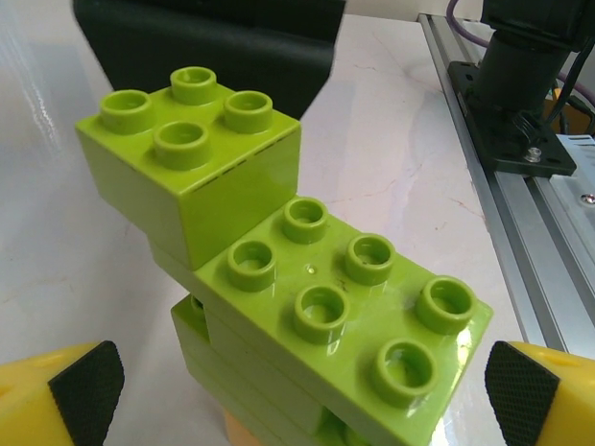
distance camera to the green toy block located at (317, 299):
2.7 inches
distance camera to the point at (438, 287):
2.8 inches
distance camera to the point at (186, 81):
3.3 inches
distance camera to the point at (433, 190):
10.5 inches
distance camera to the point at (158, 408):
6.0 inches
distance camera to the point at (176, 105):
3.1 inches
